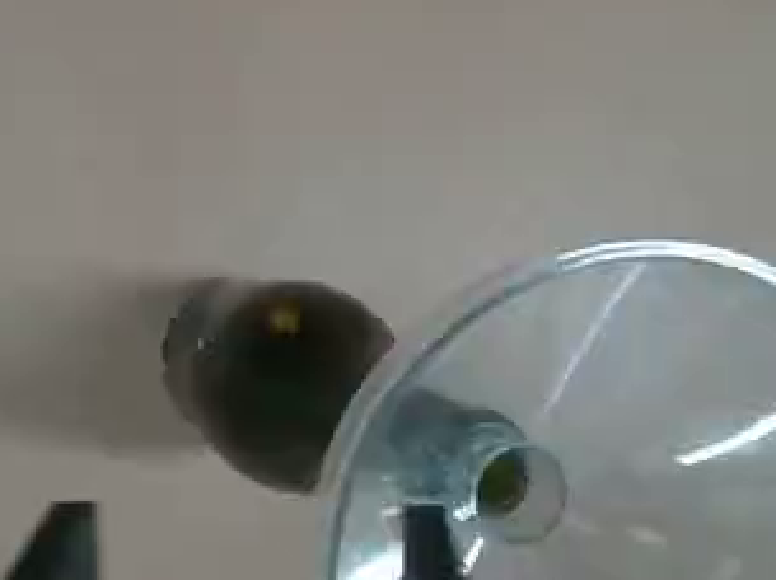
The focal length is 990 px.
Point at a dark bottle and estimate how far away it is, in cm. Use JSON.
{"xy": [281, 375], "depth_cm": 36.3}
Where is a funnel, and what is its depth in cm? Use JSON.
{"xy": [644, 487], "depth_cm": 22.9}
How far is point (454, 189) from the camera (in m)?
0.558
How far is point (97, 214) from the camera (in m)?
0.506
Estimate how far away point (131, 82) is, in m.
0.513
